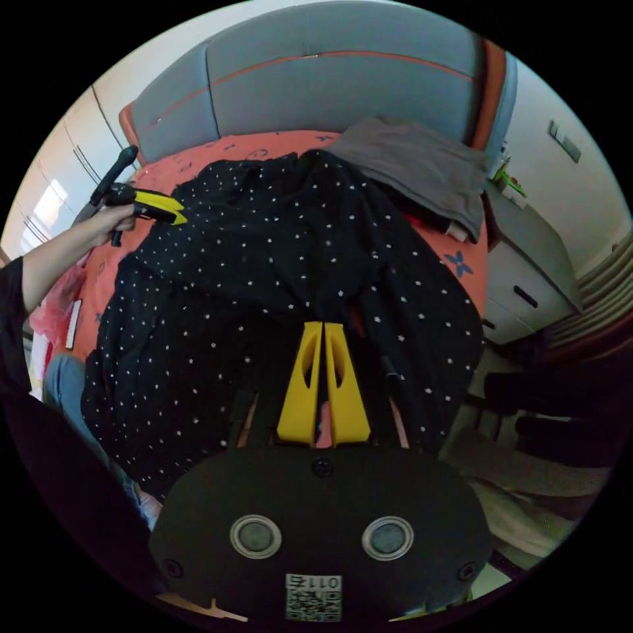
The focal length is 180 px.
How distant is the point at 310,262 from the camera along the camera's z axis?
221 millimetres

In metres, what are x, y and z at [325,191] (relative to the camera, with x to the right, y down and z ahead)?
(0.014, -0.194, 0.232)

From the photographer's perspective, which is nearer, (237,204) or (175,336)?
(175,336)

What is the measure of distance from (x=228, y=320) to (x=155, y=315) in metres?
0.146

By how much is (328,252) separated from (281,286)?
7.1cm

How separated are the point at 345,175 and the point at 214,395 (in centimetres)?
33.8

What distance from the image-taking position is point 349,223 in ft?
0.718

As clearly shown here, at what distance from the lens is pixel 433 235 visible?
23.6 cm

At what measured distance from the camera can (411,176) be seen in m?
0.212

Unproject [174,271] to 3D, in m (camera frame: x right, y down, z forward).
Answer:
(-0.238, -0.087, 0.249)

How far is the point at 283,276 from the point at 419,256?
0.586 ft

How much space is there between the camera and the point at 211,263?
0.243 m

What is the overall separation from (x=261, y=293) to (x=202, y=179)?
41.7 cm

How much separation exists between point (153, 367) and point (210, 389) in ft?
0.367

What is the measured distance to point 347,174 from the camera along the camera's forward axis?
0.720 feet

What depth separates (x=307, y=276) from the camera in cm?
21.6

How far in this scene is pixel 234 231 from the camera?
0.846 feet

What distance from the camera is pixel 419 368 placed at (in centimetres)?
17.7

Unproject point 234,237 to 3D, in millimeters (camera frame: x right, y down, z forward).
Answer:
(-127, -133, 254)
